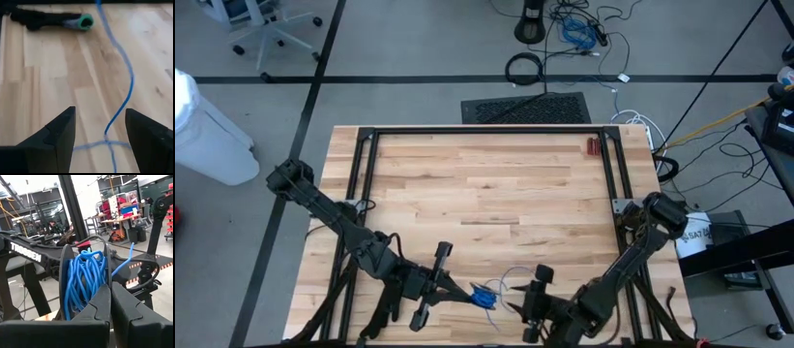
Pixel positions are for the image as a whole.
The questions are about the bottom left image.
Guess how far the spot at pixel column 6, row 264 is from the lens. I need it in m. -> 0.48 m
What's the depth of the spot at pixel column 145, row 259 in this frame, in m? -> 0.68 m
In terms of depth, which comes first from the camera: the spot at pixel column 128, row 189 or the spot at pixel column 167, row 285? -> the spot at pixel column 167, row 285
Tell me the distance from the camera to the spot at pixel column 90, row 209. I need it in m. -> 5.27 m
